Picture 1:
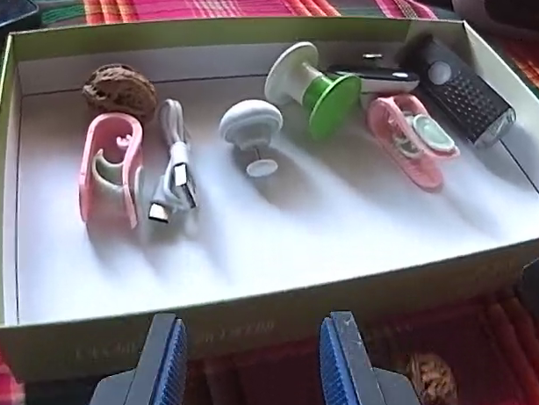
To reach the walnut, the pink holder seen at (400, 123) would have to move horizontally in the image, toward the left.
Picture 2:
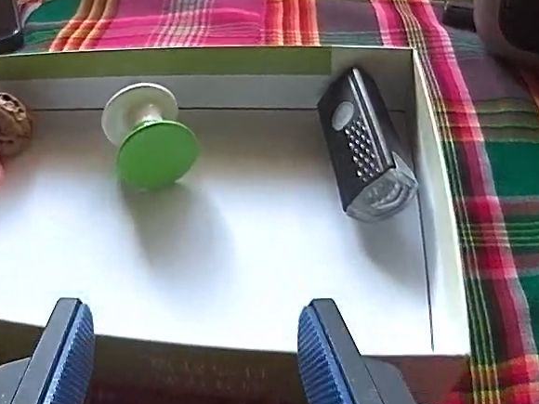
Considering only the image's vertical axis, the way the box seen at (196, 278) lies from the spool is down.
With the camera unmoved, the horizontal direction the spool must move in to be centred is right.
